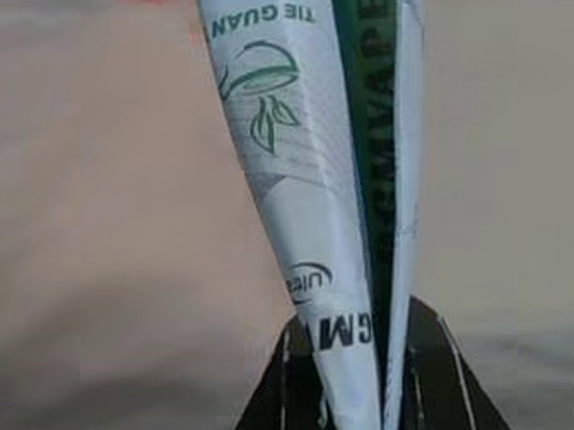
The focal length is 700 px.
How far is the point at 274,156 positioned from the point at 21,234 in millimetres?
304

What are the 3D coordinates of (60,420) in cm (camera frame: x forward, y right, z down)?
(38.2, -12.2, 11.1)

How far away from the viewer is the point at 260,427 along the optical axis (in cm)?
7.4

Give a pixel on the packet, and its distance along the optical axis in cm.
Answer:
(306, 98), 7.9 cm

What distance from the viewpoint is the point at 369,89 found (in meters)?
0.09

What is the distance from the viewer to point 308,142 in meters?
0.08

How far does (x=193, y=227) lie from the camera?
0.39 m

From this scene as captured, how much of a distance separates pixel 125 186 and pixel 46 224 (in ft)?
0.15

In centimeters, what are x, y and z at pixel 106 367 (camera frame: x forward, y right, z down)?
(36.3, -9.2, 7.8)

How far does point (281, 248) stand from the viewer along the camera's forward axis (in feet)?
0.24

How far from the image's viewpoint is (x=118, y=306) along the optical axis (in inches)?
13.96

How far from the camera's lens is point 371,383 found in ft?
0.24

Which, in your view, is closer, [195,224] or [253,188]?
[253,188]

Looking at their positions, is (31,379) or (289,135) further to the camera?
(31,379)

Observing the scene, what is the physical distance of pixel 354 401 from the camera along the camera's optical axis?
2.82 inches

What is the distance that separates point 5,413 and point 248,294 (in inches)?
5.50

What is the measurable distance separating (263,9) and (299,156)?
0.068 ft

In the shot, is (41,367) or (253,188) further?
(41,367)
